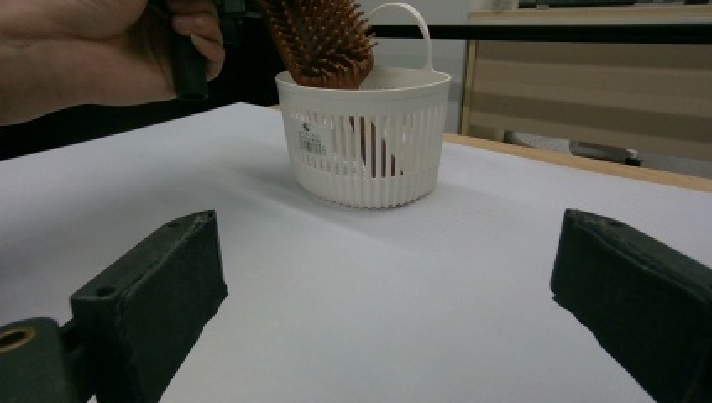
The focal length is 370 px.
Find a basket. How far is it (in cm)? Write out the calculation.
Location: (361, 140)
Endpoints: (284, 125), (448, 94)
Size in the image = sqrt((448 - 284)^2 + (125 - 94)^2) = 167 px
True size ≈ 13.9 cm
Distance = focal length * true size / size in the image = 370 * 13.9 / 167 = 30.8 cm
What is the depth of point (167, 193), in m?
0.354
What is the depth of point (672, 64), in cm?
105.5
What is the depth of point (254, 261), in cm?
25.4
